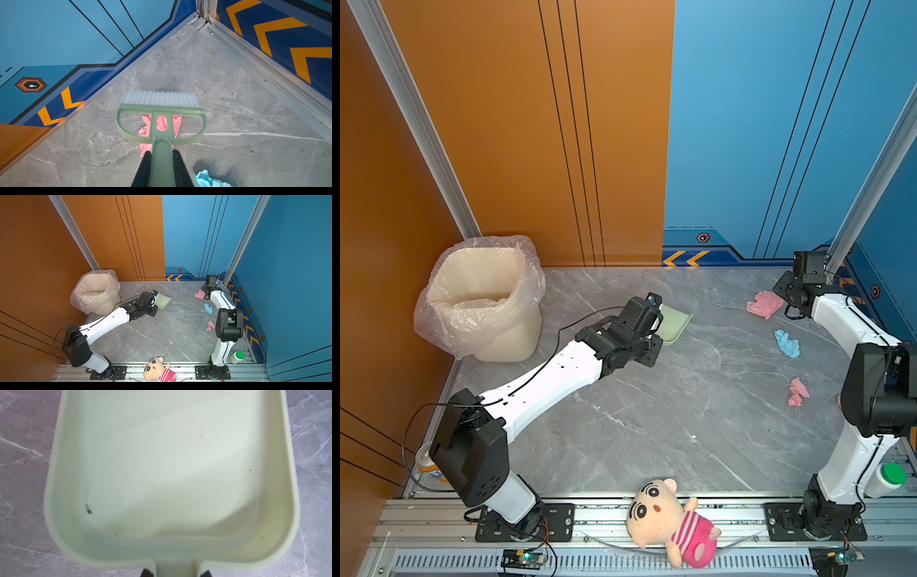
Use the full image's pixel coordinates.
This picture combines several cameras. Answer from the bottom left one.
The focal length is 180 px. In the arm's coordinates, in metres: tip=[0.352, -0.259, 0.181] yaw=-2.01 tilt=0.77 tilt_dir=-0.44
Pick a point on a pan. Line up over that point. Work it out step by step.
Pan: at (169, 448)
Going straight down, the gripper lands at: (174, 571)
Offset right in the image ≈ -0.002 m
Offset up in the image ≈ 0.066 m
Image right, in the arm's axes = (cos(yaw), sin(yaw)) = (cos(-2.01), sin(-2.01)) = (-0.425, -0.905)
Image up, in the arm's axes = (-sin(yaw), cos(yaw)) = (0.905, -0.425)
Move = offset right × image right + offset up × image up = -0.002 × (-0.425, -0.905) + 0.066 × (0.905, -0.425) = (0.061, -0.026) m
New position = tip + move = (0.352, -0.259) + (0.061, -0.026) = (0.413, -0.285) m
Length of the move = √(0.061² + (-0.026)²) = 0.066 m
Lined up before moving (within 0.02 m)? 0.066 ≥ 0.02, so no
